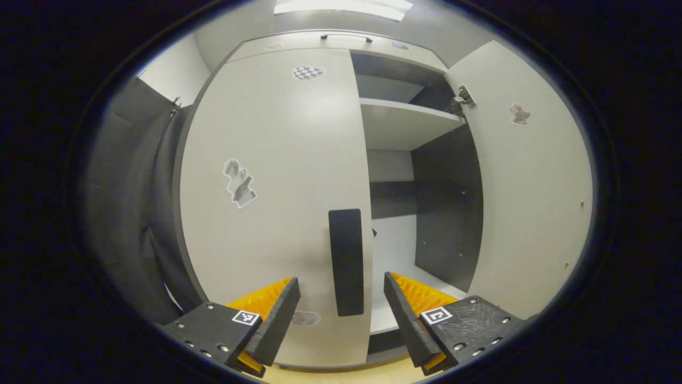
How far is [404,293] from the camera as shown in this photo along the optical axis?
9.9 cm

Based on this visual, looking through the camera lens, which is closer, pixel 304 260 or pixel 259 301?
pixel 259 301

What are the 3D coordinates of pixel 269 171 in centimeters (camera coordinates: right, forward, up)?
(-8.1, 18.2, 3.0)

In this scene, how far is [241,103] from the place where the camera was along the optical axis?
179 mm

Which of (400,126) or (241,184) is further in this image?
(400,126)

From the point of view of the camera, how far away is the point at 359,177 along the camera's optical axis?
19.6cm

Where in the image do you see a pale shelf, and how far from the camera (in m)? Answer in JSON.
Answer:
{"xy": [405, 122], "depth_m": 0.299}

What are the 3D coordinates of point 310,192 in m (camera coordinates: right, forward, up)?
(-0.033, 0.187, 0.002)

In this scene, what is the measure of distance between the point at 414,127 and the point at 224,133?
348mm

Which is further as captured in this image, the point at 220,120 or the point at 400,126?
the point at 400,126

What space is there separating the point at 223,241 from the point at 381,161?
1.510 ft

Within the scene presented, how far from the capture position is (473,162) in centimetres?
26.2

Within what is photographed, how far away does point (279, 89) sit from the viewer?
0.619 feet

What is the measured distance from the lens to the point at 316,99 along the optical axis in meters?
0.195

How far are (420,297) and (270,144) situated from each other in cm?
22.5

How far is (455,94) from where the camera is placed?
243 mm

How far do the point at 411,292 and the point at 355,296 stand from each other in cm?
7.5

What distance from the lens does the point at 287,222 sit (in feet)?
0.597
